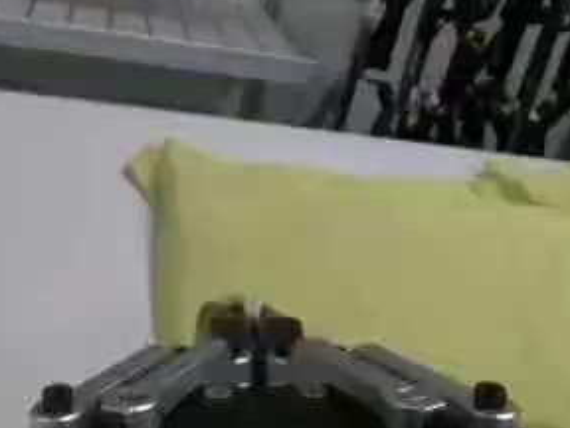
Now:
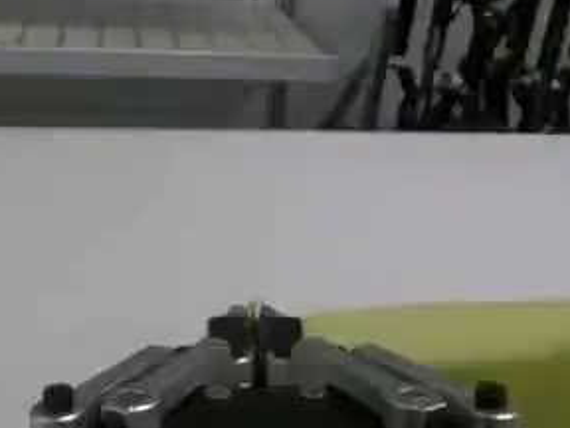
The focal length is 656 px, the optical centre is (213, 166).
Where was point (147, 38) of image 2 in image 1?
[121, 21]
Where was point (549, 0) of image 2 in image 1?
[535, 30]
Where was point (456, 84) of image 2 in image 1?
[433, 104]
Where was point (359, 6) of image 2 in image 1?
[343, 15]
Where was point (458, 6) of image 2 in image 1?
[442, 24]
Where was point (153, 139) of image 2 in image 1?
[85, 110]
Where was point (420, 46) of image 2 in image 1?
[402, 61]
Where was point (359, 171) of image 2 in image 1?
[299, 166]
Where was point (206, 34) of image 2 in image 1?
[182, 24]
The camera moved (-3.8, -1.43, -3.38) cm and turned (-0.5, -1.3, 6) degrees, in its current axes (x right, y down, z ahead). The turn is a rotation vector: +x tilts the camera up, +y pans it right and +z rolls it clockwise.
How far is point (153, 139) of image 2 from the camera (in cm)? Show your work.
In image 1: (85, 110)
Lens distortion: small
Without the rotation = (85, 110) rotated by (0.5, 1.3, -6) degrees = (95, 117)
Disparity in x = 95 - 153 = -58 px
Pixels from centre = 95 - 213 = -118 px
Depth = (focal length * move right - pixels from centre * move ahead) / disparity = (656 * (-3.8) - (-118) * (-3.38)) / (-58) = (-2492.8 - 398.84) / (-58) = -2891.64 / (-58) = 49.9 cm
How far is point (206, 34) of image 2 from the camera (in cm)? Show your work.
In image 1: (182, 24)
Lens distortion: small
Without the rotation = (182, 24) rotated by (0.5, 1.3, -6) degrees = (182, 21)
Disparity in x = 182 - 206 = -24 px
Pixels from centre = 182 - 213 = -31 px
Depth = (focal length * move right - pixels from centre * move ahead) / disparity = (656 * (-3.8) - (-31) * (-3.38)) / (-24) = (-2492.8 - 104.78) / (-24) = -2597.58 / (-24) = 108.2 cm
